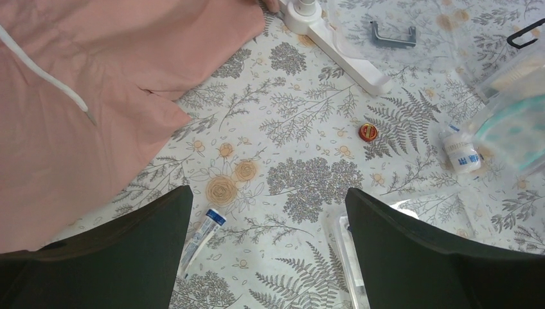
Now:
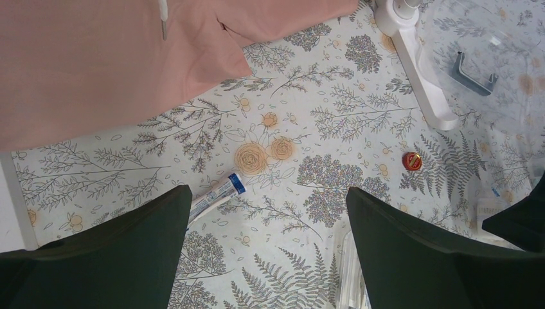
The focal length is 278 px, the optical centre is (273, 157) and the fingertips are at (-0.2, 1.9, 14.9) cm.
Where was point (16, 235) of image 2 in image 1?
out of view
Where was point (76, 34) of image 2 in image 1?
[7, 155]
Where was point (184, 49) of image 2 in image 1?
[122, 124]
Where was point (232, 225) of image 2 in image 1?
[226, 255]
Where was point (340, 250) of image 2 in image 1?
[333, 238]
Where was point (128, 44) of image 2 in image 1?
[61, 142]
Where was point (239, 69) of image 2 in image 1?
[178, 119]
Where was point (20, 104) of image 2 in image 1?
out of view
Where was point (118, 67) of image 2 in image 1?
[60, 165]
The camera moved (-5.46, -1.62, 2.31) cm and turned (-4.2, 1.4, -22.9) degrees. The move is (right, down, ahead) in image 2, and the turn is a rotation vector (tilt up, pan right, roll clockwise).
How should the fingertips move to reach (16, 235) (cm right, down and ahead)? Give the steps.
In image 1: out of view, so can't triangulate
Depth by eye ≈ 24.7 cm
Right of the camera ≈ -23.2 cm
Down from the camera ≈ 7.0 cm
Offset = (right, down, depth) − fingertips = (-23.2, 7.0, 24.7) − (-0.2, 1.9, 14.9) = (-23.0, 5.1, 9.8) cm
Would the fingertips close on that exact spot? no
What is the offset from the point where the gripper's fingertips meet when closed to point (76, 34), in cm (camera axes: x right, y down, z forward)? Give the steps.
In image 1: (7, 155)
Lens distortion: small
Without the rotation = (7, 155) rotated by (4.2, -1.4, 22.9) degrees = (16, 26)
Parallax in x = 16 − 76 = -60 px
Pixels from centre = 16 − 273 = -257 px
Depth = (focal length × move right − pixels from centre × move ahead) / parallax = (278 × (-5.46) − (-257) × 2.31) / (-60) = (-1517.88 − (-593.67)) / (-60) = -924.21 / (-60) = 15.4 cm
Right of the camera ≈ -11.1 cm
Down from the camera ≈ -6.9 cm
Offset = (right, down, depth) − fingertips = (-11.1, -6.9, 15.4) − (-0.2, 1.9, 14.9) = (-10.9, -8.8, 0.5) cm
Would the fingertips close on that exact spot? no
